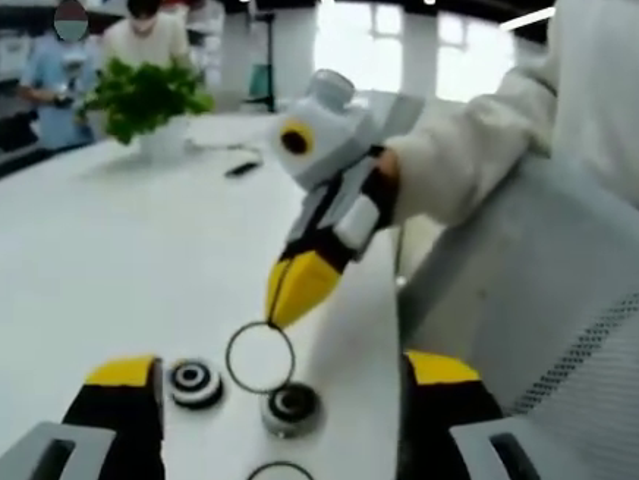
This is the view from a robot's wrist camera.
<question>The spot at pixel (477, 185) further away than the spot at pixel (176, 376)? Answer yes or no.</question>
<answer>yes</answer>
<question>The spot at pixel (38, 238) further away than the spot at pixel (154, 187)? Answer yes or no.</question>
<answer>no</answer>
<question>The spot at pixel (210, 74) further away than the spot at pixel (239, 213)? Answer yes or no.</question>
<answer>yes</answer>
<question>Using depth, how far is the spot at pixel (477, 185) from the spot at pixel (38, 238)?</question>
<answer>61.6 centimeters</answer>
